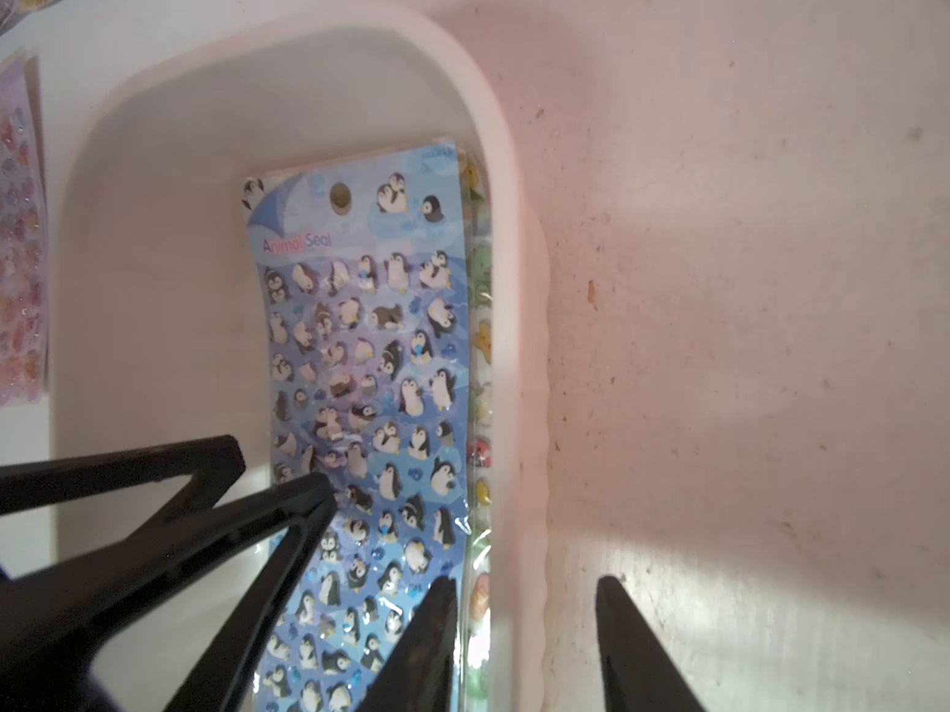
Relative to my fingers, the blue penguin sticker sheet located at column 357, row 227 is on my left.
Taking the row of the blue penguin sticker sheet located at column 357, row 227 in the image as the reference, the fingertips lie below it.
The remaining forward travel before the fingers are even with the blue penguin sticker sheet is 0.095 meters.
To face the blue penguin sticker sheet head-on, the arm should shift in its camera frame up.
